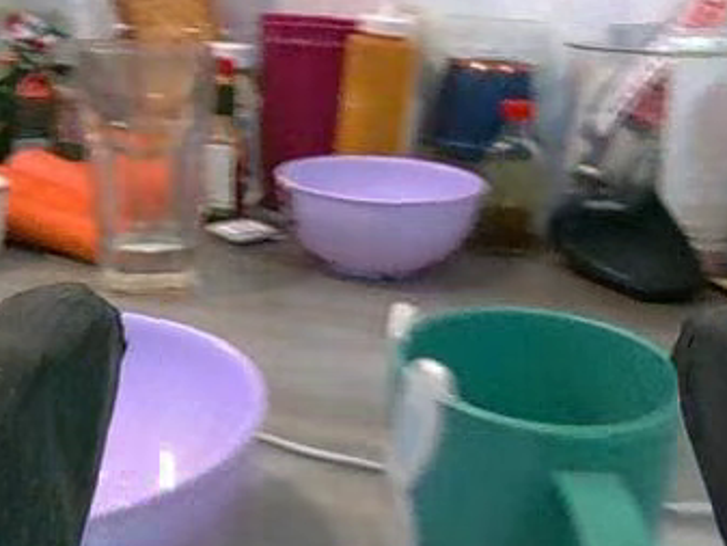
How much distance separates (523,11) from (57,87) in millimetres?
400

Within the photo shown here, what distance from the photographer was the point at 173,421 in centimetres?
31.3

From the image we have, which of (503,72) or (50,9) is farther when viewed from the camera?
(50,9)

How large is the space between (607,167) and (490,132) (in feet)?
0.291

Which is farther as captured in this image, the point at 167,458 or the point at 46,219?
the point at 46,219

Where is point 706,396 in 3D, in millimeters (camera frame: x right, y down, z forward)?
(37, 13, 95)

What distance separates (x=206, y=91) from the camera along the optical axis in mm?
519

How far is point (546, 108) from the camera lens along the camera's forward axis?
26.60 inches

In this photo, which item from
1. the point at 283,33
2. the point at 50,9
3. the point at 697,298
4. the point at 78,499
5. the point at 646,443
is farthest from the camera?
the point at 50,9

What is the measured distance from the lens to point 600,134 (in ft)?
2.133

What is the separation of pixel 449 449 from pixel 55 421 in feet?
0.516

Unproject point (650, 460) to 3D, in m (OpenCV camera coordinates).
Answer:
(0.071, 0.046, 0.219)

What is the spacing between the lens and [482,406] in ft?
0.931

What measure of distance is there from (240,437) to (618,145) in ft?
1.527

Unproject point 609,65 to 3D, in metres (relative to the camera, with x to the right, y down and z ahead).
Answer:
(0.178, -0.150, 0.649)

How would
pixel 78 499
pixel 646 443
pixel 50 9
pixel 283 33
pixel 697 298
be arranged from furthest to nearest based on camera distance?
pixel 50 9, pixel 283 33, pixel 697 298, pixel 646 443, pixel 78 499

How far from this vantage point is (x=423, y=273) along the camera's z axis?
2.040 ft

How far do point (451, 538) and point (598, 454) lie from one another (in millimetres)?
46

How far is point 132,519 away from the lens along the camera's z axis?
22.0 cm

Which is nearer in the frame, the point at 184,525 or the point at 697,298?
the point at 184,525

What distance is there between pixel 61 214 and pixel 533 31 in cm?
38.4

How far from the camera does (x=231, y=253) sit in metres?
0.643

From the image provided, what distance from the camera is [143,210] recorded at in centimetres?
53.1
